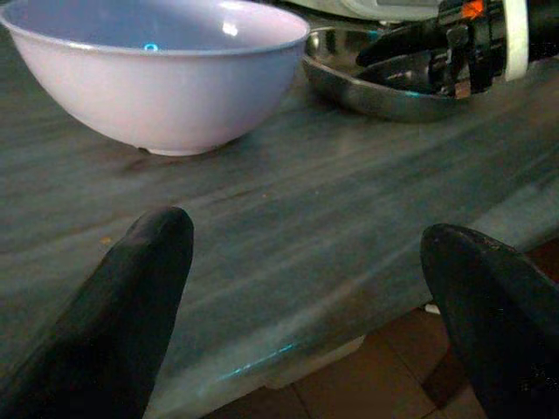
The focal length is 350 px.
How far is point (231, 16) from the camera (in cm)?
24.2
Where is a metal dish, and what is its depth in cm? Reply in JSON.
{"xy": [384, 91], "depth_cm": 25.4}
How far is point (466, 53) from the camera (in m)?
0.239
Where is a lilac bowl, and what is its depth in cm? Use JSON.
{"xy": [157, 78], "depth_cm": 14.6}
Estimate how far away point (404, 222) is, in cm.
19.1
